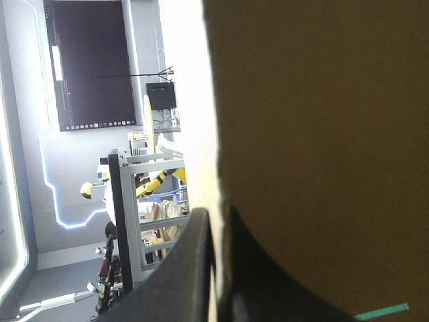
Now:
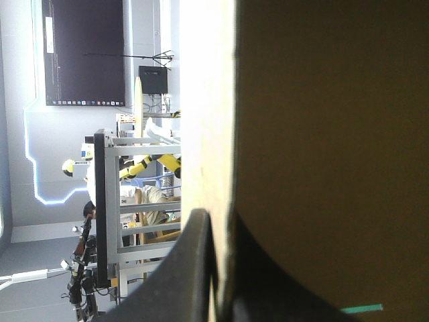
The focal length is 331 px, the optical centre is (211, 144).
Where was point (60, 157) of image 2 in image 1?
[78, 180]
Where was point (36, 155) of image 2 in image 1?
[54, 181]
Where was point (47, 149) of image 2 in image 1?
[64, 174]
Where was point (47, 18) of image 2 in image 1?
[53, 47]
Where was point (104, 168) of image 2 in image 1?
[121, 187]
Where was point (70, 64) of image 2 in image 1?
[80, 89]
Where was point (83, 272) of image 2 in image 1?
[110, 293]
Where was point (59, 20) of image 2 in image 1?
[65, 48]
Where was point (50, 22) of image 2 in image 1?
[57, 51]
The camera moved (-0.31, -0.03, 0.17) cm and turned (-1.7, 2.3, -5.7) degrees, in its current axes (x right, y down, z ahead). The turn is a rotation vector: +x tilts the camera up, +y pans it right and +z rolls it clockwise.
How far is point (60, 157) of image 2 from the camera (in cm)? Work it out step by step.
In image 1: (78, 180)
Lens distortion: small
With the camera's turn undone = (78, 180) rotated by (1.7, -2.3, 5.7) degrees = (60, 156)
Disparity in y = 156 - 157 = -1 px, too small to triangulate
Depth by eye ~ 228.1 cm
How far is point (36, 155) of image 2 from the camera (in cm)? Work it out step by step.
In image 1: (54, 181)
Lens distortion: small
With the camera's turn undone = (54, 181) rotated by (1.7, -2.3, 5.7) degrees = (35, 155)
Disparity in x = 35 - 36 = -1 px, too small to triangulate
Depth by eye ~ 222.5 cm
